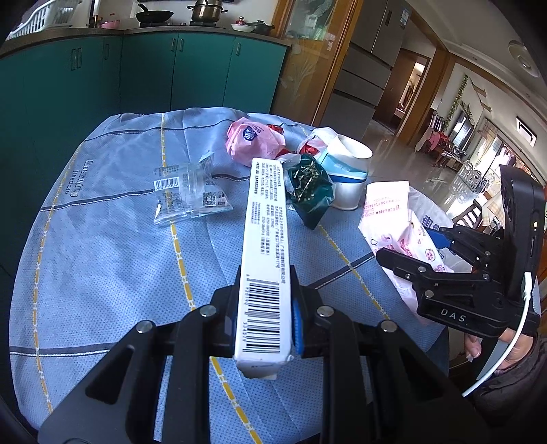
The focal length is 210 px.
[request] Please verify whether the lens is less than 4 inches from point 335,142. Reply YES or NO.
[reply] NO
[request] How far is point 425,306 from me, looking through this camera?
[reply] 4.0 inches
[request] Which has the lower depth value, point 188,233 or point 437,196?
[reply] point 188,233
[request] point 198,217 further than 10 inches from cam
Reply YES or NO.
[reply] NO
